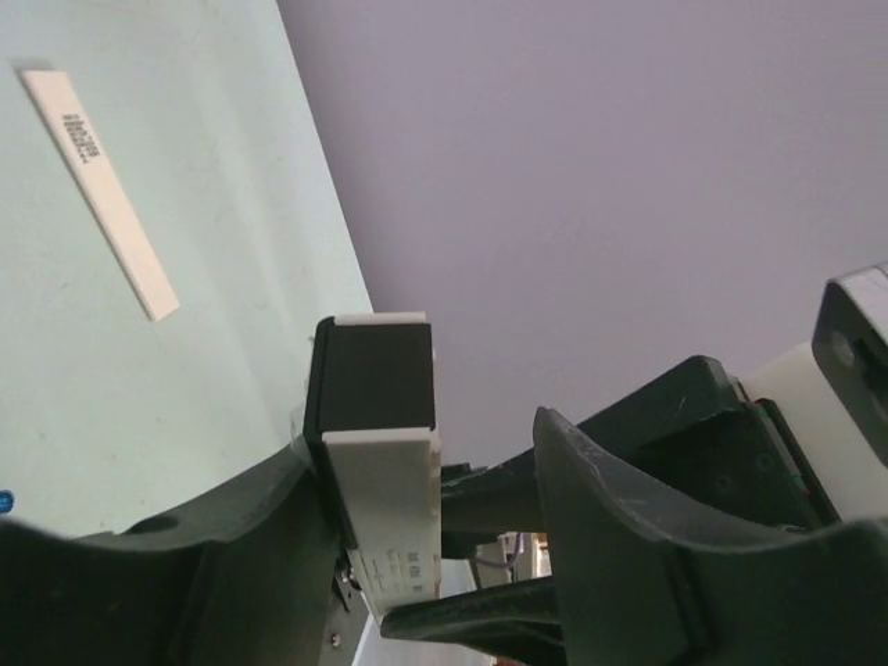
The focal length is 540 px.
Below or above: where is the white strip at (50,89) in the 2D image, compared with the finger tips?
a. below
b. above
b

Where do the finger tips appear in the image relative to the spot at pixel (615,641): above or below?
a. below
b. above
b

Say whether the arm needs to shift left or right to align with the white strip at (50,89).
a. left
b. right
a

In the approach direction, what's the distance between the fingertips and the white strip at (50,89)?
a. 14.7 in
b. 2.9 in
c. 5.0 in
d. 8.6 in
d

